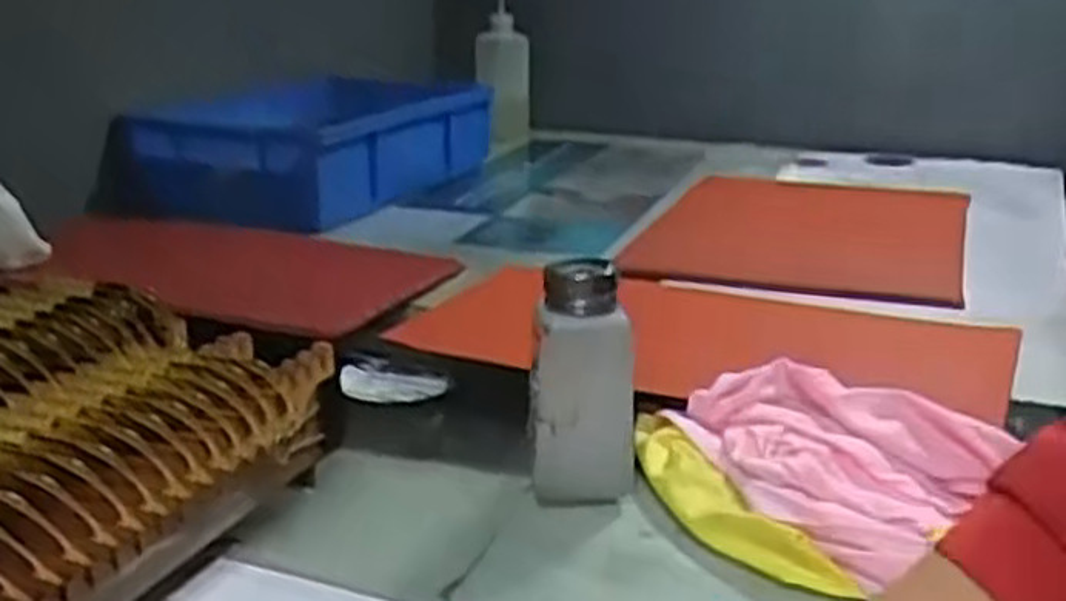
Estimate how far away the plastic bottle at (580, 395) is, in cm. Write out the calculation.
Edges: (581, 257), (580, 503)
Real size ≈ 13.2 cm
Apparent size = √((581 - 580)² + (503 - 257)²) = 246 px
Focal length ≈ 1110 px
Distance = focal length · real size / apparent size = 1110 · 13.2 / 246 = 59.6 cm
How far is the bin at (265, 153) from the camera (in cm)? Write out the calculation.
Edges: (105, 140), (484, 161)
Real size ≈ 42.2 cm
Apparent size = √((484 - 105)² + (161 - 140)²) = 380 px
Distance = focal length · real size / apparent size = 1110 · 42.2 / 380 = 123.3 cm
